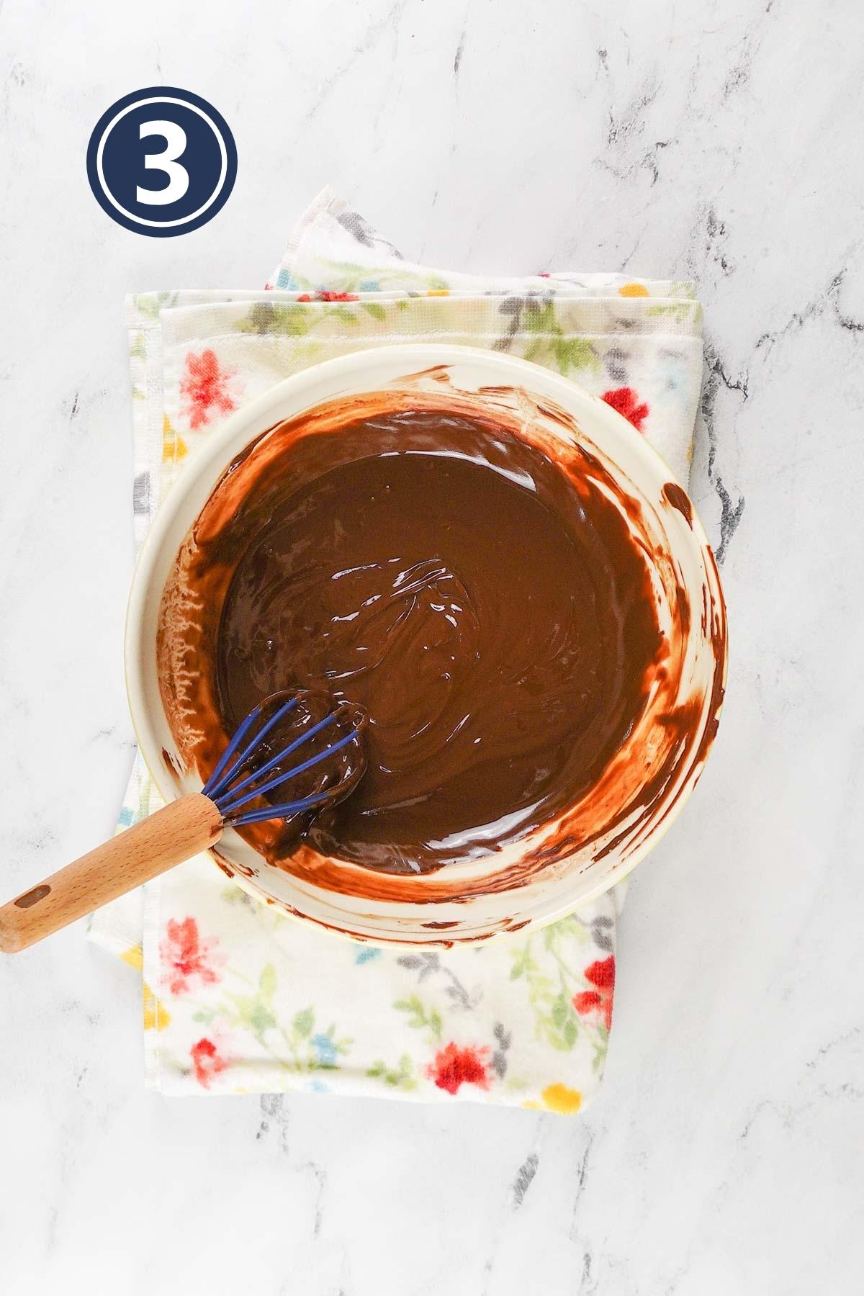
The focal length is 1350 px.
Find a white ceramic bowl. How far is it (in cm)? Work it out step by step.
Pixel: (670, 572)
Edge pixels: (452, 349), (463, 939)
Span in the image = √((463 − 452)² + (939 − 349)²) = 590 px
Actual span ≈ 23.8 cm
Depth = focal length × actual span ÷ span in the image = 1350 × 23.8 ÷ 590 = 54.5 cm
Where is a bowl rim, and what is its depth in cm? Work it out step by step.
Pixel: (258, 425)
Edge pixels: (294, 374), (533, 928)
Span in the image = √((533 − 294)² + (928 − 374)²) = 603 px
Actual span ≈ 23.3 cm
Depth = focal length × actual span ÷ span in the image = 1350 × 23.3 ÷ 603 = 52.2 cm
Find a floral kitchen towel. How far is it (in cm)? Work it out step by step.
Pixel: (246, 949)
Edge pixels: (350, 1091), (389, 243)
Span in the image = √((389 − 350)² + (1091 − 243)²) = 849 px
Actual span ≈ 37.6 cm
Depth = focal length × actual span ÷ span in the image = 1350 × 37.6 ÷ 849 = 59.8 cm
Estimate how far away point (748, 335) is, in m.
0.608
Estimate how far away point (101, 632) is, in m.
0.629
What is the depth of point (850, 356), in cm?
60.8
